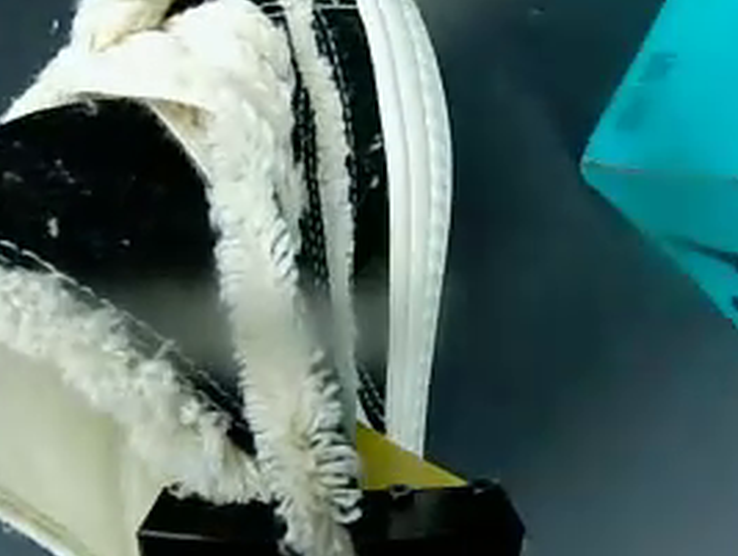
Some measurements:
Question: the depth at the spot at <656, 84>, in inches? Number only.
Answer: 9.3

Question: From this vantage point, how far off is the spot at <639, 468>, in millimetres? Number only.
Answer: 330

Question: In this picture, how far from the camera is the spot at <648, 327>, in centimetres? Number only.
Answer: 30.4

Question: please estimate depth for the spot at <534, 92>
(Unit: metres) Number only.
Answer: 0.260

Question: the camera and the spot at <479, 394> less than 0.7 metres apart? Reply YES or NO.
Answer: YES

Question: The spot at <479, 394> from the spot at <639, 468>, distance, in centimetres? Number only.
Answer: 13.9

